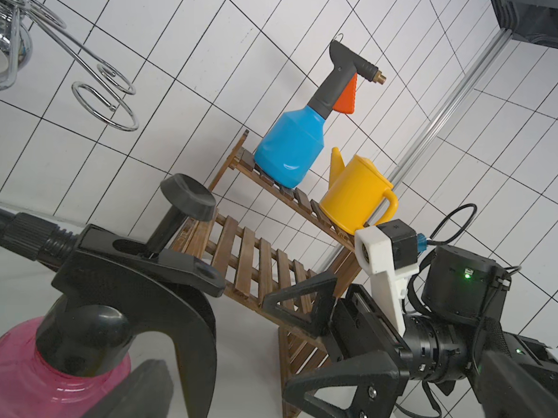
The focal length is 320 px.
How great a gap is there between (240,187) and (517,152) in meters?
0.680

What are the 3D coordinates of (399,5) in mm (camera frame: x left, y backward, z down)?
(-267, -657, -422)

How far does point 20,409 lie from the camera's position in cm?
19.4

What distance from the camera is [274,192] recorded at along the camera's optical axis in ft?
1.718

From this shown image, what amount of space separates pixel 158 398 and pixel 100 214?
589 mm

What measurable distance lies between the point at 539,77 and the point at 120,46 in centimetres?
93.3

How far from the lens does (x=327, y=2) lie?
594mm

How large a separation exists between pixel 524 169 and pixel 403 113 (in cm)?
31.6

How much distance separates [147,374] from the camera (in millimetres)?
97

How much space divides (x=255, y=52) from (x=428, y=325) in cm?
51.6

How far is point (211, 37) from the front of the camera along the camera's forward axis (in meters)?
0.546

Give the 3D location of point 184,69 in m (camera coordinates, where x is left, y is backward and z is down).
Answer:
(0.159, -0.554, -0.227)

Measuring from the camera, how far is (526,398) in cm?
6.8

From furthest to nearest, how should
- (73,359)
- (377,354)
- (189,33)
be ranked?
(189,33)
(377,354)
(73,359)

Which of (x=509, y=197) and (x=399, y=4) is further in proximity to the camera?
(x=509, y=197)

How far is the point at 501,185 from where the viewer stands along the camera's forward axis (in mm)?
738

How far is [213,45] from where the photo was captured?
1.819ft

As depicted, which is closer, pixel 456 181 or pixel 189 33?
pixel 189 33

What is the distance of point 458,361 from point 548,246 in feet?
1.878

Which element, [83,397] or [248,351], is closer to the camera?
[83,397]

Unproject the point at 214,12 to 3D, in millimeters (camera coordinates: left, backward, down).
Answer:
(105, -529, -311)

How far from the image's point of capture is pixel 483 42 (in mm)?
815

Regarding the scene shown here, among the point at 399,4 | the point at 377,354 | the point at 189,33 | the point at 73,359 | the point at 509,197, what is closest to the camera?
the point at 73,359
